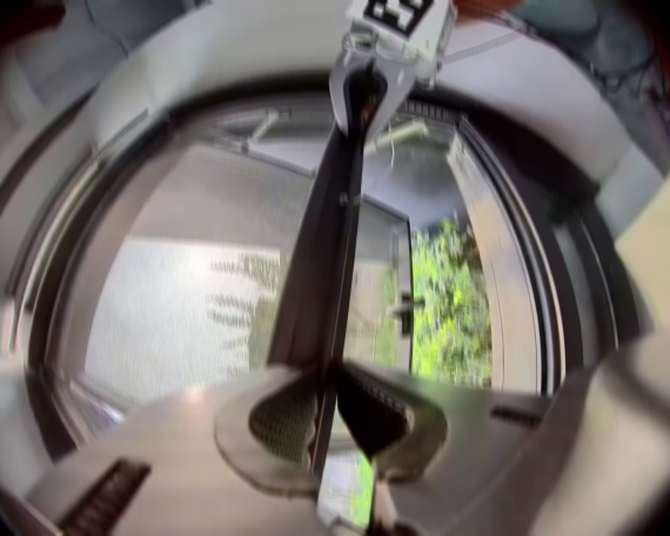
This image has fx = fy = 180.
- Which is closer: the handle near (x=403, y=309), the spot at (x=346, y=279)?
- the spot at (x=346, y=279)
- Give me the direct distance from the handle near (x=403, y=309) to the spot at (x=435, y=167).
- 42.7 cm
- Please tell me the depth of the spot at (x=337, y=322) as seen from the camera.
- 11.1 cm
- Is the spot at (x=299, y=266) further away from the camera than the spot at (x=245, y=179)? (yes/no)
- no
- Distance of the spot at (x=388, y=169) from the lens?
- 50.8 cm
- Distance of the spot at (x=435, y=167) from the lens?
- 45.4 cm
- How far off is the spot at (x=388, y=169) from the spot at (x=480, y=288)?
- 43.0 cm
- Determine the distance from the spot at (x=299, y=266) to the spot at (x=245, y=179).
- 49.0 cm
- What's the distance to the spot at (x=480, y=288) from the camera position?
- 37.6 cm
